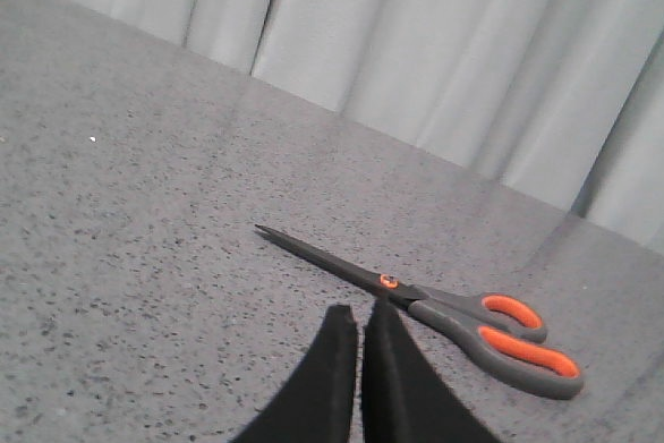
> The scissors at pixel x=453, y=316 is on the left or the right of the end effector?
right
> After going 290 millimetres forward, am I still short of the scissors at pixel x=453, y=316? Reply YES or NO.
NO
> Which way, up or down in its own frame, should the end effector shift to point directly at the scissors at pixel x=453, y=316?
down
